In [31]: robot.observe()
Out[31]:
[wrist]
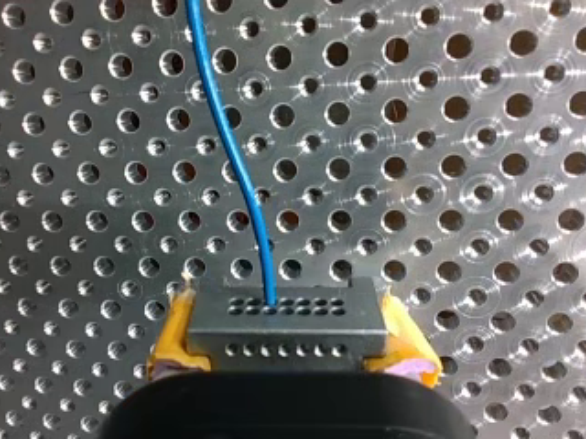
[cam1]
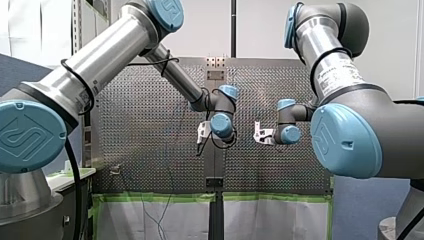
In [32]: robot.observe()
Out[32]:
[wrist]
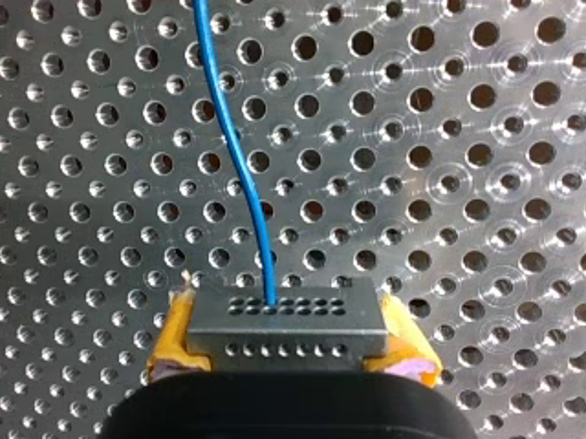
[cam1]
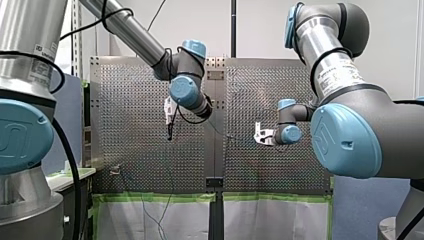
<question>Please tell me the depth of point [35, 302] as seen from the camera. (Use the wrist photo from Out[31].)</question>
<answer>24 centimeters</answer>
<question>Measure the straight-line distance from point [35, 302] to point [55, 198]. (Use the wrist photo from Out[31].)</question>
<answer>5 centimeters</answer>
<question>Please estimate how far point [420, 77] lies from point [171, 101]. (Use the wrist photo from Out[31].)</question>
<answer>9 centimeters</answer>
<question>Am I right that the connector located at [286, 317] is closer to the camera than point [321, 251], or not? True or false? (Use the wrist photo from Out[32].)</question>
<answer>true</answer>
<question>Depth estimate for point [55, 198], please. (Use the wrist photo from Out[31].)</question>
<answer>23 centimeters</answer>
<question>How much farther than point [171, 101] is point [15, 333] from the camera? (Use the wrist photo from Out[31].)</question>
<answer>4 centimeters</answer>
